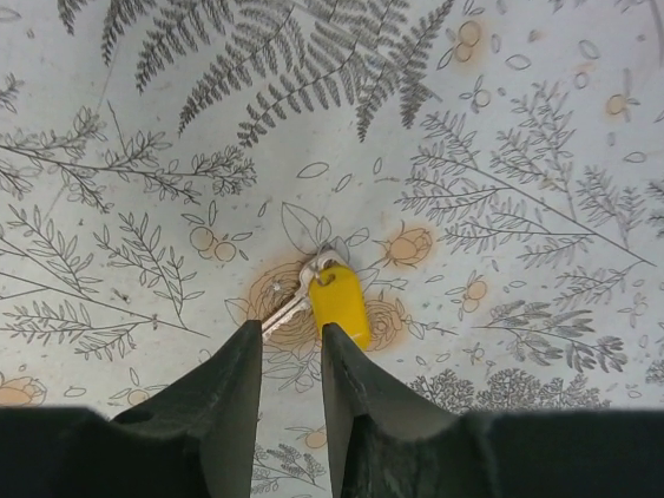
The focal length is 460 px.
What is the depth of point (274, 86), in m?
0.160
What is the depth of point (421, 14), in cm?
16.2
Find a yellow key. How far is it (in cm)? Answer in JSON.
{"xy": [337, 300], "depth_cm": 19.1}
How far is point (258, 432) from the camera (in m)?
0.219
